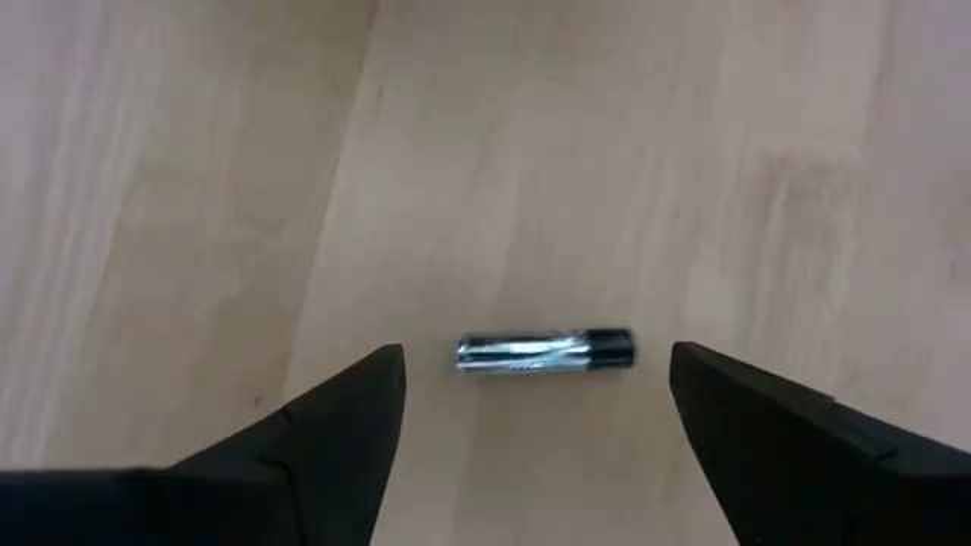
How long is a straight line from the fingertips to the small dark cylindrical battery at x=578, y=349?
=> 16 mm
